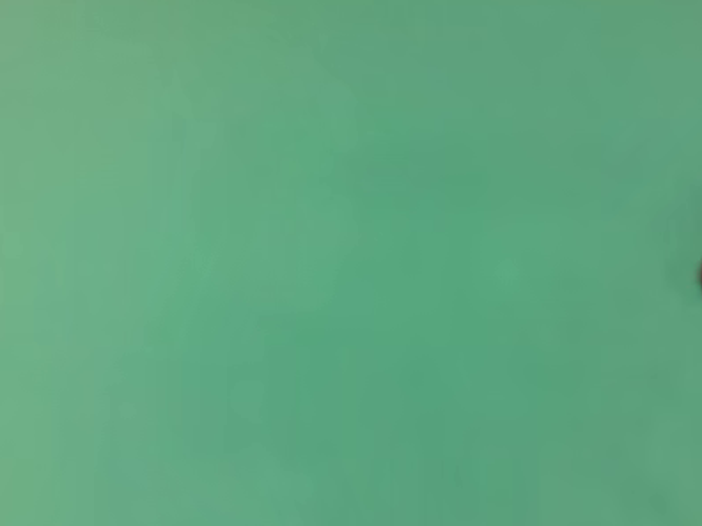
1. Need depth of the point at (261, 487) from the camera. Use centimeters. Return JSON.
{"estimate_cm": 36.4}
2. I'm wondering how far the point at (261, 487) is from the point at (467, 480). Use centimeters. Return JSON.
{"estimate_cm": 7.0}
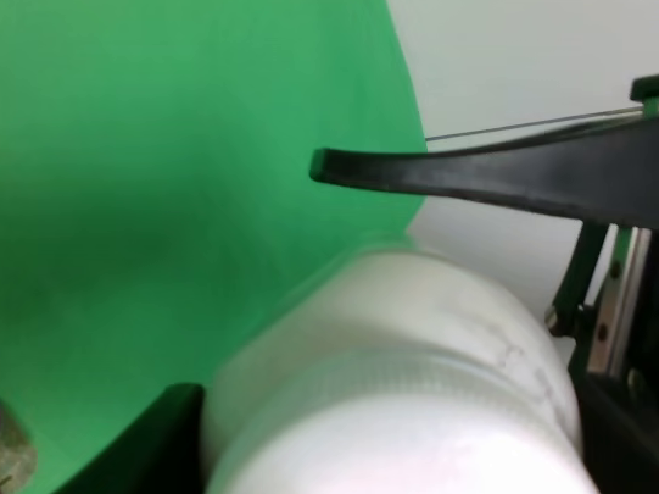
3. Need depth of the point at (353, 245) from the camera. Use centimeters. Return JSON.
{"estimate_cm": 53.7}
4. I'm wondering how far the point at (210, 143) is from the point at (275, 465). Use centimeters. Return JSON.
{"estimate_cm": 33.7}
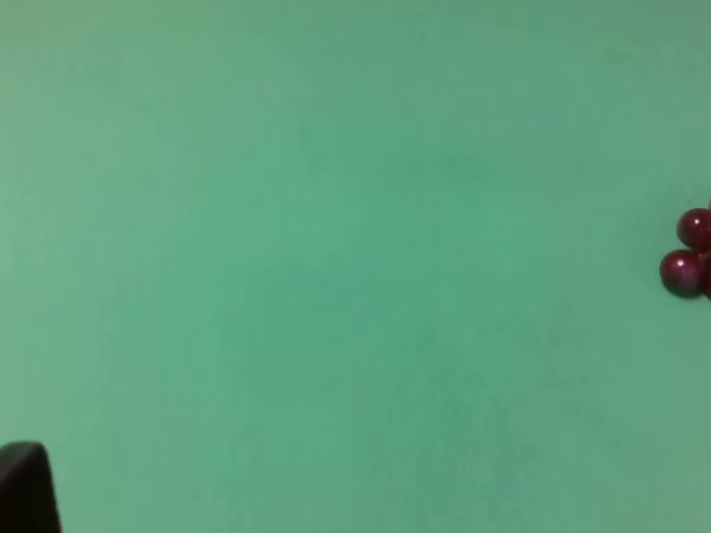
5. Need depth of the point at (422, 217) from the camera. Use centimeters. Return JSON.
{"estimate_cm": 42.2}
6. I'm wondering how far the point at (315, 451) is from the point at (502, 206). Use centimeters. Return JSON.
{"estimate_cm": 15.8}
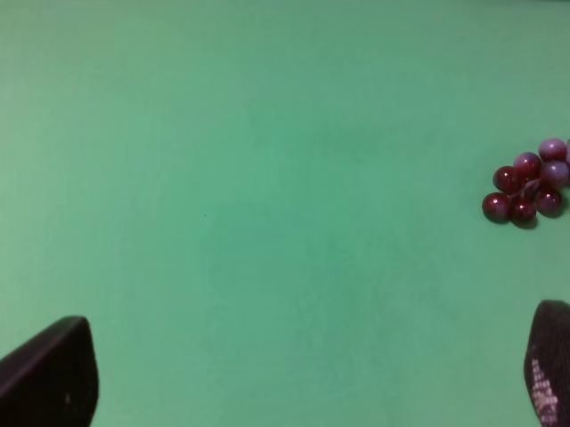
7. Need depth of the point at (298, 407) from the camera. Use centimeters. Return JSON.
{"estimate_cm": 33.1}
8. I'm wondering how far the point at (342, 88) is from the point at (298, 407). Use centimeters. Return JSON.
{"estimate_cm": 26.9}
